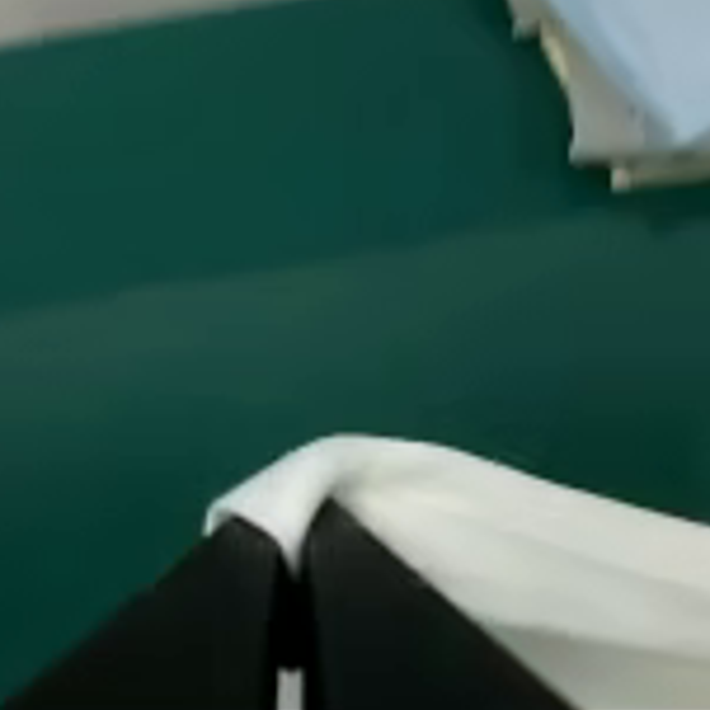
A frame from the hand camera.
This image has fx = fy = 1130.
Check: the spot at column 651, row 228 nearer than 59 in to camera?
yes
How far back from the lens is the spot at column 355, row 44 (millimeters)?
approximately 905 mm
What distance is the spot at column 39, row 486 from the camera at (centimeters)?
approximately 70.0 cm
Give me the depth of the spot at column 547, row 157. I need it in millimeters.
approximately 826 mm
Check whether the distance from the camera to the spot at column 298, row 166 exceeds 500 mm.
yes
